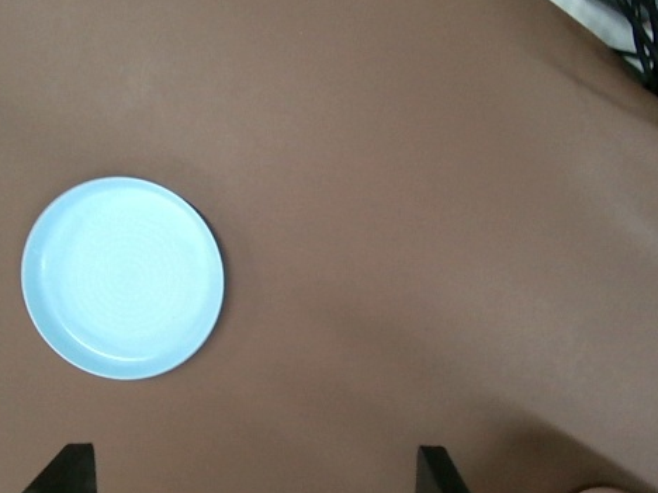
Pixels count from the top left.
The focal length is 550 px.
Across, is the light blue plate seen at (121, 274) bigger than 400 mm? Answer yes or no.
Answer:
No
